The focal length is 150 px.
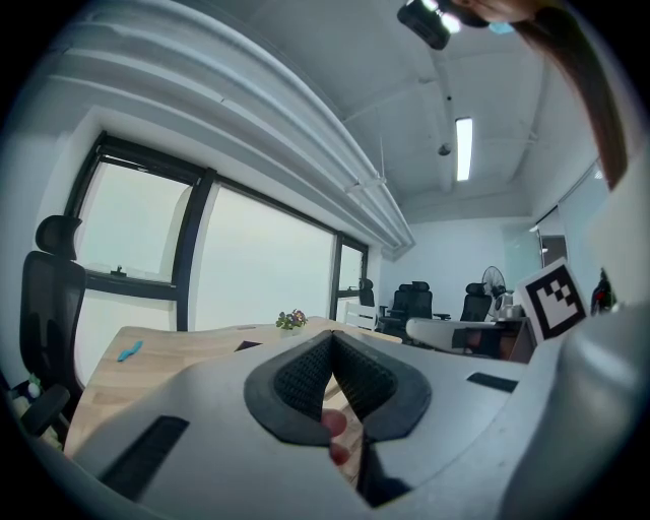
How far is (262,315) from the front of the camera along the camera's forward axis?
128.1cm

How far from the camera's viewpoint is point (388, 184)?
9.748 ft

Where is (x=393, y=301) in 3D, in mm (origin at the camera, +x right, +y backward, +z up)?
(1395, -3079, -930)

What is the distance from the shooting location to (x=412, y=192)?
10.806 feet

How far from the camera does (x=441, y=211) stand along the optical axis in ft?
9.529

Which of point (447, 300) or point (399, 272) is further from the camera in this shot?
point (399, 272)

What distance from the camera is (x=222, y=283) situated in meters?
1.038

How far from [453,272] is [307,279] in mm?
2852

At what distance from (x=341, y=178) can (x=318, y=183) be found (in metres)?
0.246

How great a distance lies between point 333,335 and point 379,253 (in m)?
2.712

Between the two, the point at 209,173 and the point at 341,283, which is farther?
the point at 341,283

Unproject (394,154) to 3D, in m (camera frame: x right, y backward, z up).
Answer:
(1.166, -2.286, 1.828)

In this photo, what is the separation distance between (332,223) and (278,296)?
1048 millimetres

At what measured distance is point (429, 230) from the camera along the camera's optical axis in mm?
3008

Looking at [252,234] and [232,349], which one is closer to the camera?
[232,349]

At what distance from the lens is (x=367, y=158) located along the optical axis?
105.6cm

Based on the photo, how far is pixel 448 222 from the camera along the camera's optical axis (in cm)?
277.5

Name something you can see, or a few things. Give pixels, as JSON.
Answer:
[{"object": "ceiling lamp", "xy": [464, 148]}]
